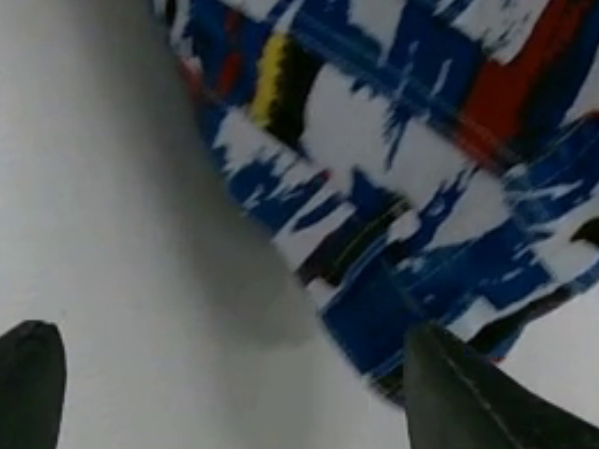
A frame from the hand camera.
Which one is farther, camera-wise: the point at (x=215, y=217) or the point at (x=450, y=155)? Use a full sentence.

When the point at (x=215, y=217) and the point at (x=450, y=155) are compared by camera distance, the farther is the point at (x=215, y=217).

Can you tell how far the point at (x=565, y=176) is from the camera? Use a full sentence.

The z-distance from the camera to the point at (x=565, y=176) is 28.9 cm.

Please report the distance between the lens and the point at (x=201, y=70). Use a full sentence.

The depth of the point at (x=201, y=70) is 37.7 cm.

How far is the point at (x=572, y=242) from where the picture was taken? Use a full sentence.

The photo places the point at (x=572, y=242) at a depth of 29.1 cm.

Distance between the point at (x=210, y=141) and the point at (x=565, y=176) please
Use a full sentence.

Taking depth into account, the point at (x=210, y=141) and the point at (x=565, y=176) are 16.0 cm apart.

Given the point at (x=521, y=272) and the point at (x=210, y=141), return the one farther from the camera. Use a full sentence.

Comparing how far the point at (x=521, y=272) and the point at (x=210, y=141) are from the camera, the farther is the point at (x=210, y=141).

